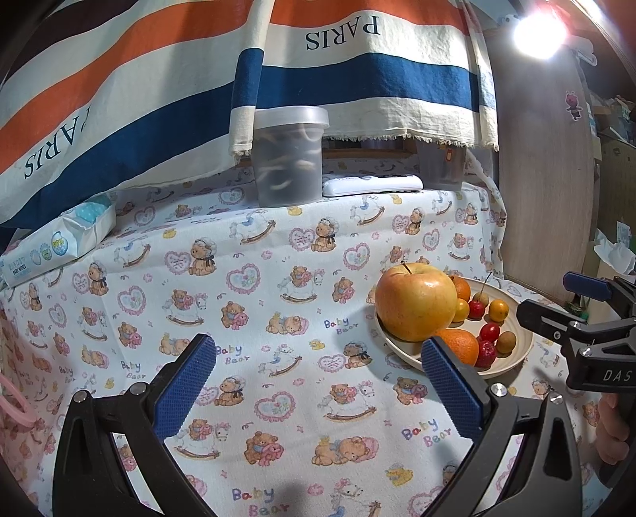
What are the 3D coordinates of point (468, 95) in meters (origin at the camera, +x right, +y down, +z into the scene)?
(0.207, -0.231, 0.222)

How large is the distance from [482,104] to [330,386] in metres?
0.39

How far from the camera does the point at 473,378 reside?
0.214 ft

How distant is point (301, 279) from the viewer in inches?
10.54

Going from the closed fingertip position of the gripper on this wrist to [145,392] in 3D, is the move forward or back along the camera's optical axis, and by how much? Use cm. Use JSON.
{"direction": "back", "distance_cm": 7.6}

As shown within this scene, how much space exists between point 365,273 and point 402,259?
6.4cm

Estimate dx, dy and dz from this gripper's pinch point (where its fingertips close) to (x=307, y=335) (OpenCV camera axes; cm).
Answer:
(-1.1, 4.8, 14.7)

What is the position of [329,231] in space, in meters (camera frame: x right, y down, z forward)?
(0.014, -0.037, 0.267)

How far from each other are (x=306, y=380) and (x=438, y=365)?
0.521 ft

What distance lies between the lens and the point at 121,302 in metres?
0.20

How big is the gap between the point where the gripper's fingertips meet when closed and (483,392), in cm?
9.1

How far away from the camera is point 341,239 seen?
27.7cm

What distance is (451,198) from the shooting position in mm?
321

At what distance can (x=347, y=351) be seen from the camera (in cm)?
24.6

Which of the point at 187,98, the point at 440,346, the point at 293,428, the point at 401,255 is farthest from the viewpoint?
the point at 401,255

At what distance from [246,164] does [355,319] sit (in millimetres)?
289

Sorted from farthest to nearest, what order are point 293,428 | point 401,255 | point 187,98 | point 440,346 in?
1. point 401,255
2. point 187,98
3. point 293,428
4. point 440,346

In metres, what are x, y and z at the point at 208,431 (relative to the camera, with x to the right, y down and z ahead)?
(-0.091, 0.140, 0.156)

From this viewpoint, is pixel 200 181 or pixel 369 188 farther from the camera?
pixel 200 181

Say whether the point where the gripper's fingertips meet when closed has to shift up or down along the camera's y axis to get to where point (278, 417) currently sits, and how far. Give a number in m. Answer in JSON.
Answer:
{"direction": "down", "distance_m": 0.092}

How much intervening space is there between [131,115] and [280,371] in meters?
0.32

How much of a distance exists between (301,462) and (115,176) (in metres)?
0.33

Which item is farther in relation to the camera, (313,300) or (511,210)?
(511,210)

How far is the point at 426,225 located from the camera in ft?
1.05

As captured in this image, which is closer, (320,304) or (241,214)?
(241,214)

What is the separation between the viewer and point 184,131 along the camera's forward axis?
217mm

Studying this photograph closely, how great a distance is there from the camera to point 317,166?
25.7cm
